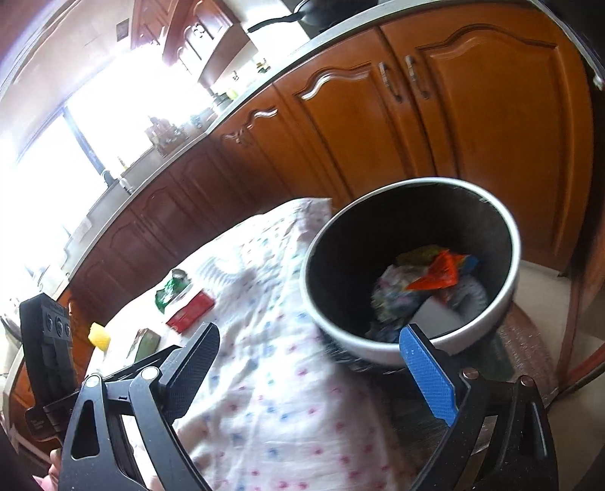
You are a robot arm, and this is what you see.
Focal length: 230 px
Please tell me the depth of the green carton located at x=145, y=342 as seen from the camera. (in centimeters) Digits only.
29.3
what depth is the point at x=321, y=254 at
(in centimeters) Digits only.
23.3
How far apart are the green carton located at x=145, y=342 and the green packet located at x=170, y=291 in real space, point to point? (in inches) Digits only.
4.0
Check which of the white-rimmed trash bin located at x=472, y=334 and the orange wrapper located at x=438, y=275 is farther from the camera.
orange wrapper
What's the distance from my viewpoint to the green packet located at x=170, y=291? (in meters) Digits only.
0.352
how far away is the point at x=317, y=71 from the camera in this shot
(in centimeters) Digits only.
48.2
